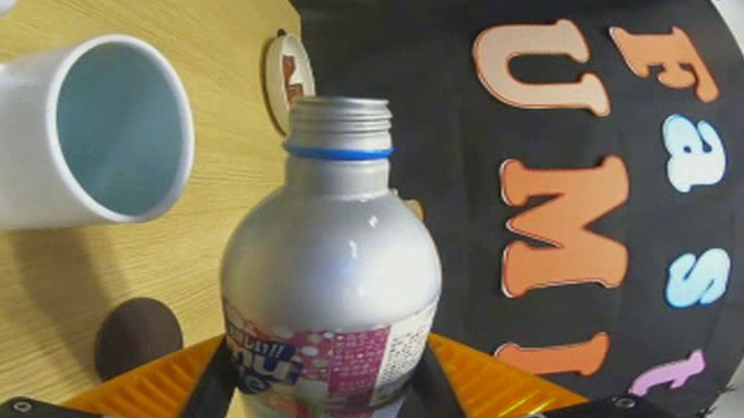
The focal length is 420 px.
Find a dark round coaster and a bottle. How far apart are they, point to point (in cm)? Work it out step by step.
Dark round coaster: at (142, 335), depth ≈ 26.0 cm
Bottle: at (333, 257), depth ≈ 9.2 cm
Offset in the image plane ≈ 15.6 cm
Depth offset = 26.0 - 9.2 = 16.8 cm
Total distance = √(offset in the image plane² + depth offset²) = √(15.6² + 16.8²) = 22.9 cm
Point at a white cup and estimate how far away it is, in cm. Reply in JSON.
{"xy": [49, 140], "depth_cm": 9.3}
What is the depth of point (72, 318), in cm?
19.7
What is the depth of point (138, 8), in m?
0.268
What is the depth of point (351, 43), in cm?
87.7
